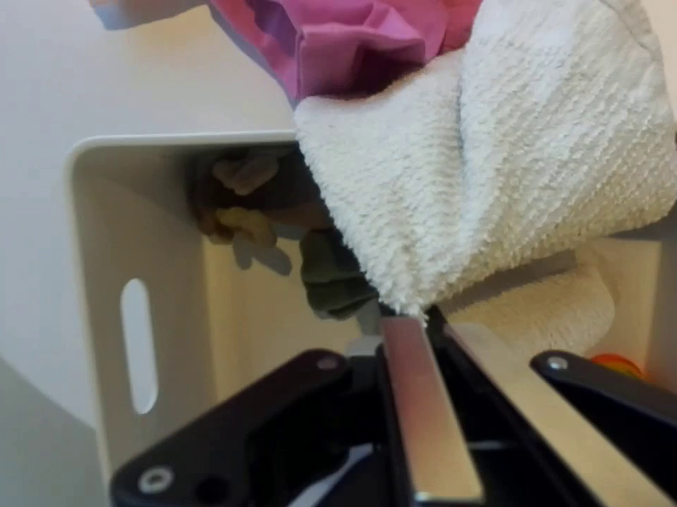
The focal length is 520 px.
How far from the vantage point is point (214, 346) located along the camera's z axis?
460 mm

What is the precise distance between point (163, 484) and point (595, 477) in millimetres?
65

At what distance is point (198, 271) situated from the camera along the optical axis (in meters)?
0.438

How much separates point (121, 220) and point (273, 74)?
165 mm

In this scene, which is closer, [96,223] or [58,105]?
[96,223]

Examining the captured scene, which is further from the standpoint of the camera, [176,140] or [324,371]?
[176,140]

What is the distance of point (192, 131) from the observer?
1.399 ft

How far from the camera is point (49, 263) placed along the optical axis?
47.9cm

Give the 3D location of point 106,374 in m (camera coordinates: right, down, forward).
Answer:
(-0.148, 0.078, 0.324)

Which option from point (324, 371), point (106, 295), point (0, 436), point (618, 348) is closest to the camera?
point (324, 371)

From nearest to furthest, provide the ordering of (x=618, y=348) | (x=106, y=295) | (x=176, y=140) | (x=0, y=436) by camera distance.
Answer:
(x=176, y=140) < (x=106, y=295) < (x=618, y=348) < (x=0, y=436)

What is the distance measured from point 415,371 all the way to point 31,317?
501 mm

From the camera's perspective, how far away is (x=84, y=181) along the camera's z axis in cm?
29.4

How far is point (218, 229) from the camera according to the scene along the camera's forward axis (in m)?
0.375

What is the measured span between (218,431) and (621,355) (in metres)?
0.392

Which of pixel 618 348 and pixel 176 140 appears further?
pixel 618 348

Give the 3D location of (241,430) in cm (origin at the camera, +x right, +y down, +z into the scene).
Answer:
(-1.8, 3.2, 9.3)

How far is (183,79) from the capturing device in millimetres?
418

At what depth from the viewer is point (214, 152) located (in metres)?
0.355

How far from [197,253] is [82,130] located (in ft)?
0.496

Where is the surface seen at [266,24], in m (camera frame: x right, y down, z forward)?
(-0.055, -0.172, 0.387)

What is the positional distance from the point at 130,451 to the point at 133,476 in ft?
1.000

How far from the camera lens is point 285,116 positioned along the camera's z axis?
0.408 m
